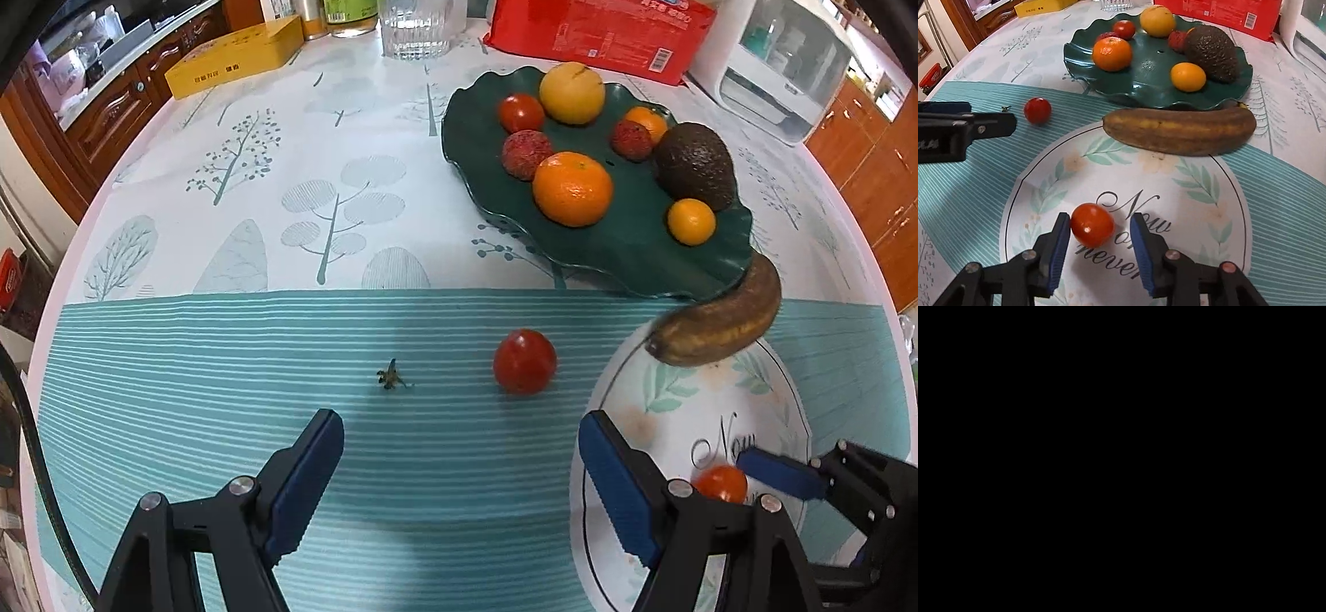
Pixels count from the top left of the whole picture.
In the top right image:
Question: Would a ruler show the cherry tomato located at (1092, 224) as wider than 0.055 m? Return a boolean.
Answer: False

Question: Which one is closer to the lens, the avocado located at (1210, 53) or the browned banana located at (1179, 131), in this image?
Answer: The browned banana.

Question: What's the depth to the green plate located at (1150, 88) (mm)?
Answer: 183 mm.

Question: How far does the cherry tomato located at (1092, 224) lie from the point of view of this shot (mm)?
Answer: 115 mm.

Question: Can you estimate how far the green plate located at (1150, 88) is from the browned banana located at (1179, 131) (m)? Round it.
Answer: 0.08 m.

